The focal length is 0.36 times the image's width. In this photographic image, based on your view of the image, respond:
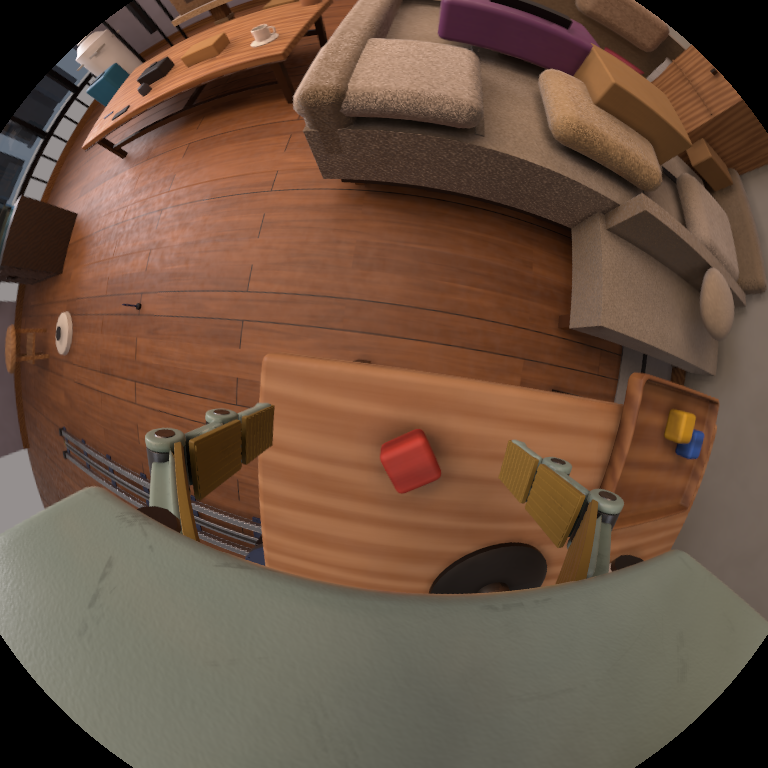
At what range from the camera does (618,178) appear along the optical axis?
1.776ft

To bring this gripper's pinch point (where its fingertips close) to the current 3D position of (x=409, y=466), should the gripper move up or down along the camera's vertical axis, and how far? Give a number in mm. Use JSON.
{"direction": "down", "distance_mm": 42}

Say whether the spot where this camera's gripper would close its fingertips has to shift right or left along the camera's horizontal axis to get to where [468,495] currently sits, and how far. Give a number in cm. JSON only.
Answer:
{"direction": "right", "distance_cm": 10.7}

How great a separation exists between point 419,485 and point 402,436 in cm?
5.9

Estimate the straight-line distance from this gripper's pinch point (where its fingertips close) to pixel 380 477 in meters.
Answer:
0.153

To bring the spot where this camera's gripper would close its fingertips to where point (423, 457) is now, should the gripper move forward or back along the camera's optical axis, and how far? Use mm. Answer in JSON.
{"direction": "forward", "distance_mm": 84}

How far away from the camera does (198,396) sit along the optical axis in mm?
1154

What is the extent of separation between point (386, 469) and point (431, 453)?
51 mm

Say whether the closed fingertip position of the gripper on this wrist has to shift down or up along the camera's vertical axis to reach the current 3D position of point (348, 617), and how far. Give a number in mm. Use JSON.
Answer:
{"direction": "up", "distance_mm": 20}

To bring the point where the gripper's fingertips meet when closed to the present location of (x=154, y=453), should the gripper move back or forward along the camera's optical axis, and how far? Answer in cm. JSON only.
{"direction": "back", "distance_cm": 10.6}

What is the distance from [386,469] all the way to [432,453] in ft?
0.169

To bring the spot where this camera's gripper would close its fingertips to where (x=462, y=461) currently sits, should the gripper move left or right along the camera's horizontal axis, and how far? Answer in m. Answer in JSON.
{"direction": "right", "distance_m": 0.093}

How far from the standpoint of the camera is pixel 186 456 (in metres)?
0.110

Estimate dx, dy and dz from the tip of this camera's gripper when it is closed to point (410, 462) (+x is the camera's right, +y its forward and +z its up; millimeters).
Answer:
(23, 85, -38)

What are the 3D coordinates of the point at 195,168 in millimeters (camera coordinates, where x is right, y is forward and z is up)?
(-1103, 992, 1261)

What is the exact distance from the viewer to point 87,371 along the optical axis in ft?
3.827

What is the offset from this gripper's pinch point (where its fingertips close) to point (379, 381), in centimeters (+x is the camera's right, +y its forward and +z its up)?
(-1.0, 12.0, 4.7)

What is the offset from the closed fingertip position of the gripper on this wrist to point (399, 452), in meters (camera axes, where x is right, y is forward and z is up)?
(0.012, 0.085, -0.026)

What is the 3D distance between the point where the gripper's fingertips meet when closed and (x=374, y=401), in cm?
12.7

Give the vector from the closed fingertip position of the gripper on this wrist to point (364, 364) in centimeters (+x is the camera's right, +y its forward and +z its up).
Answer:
(-2.8, 13.7, 6.8)
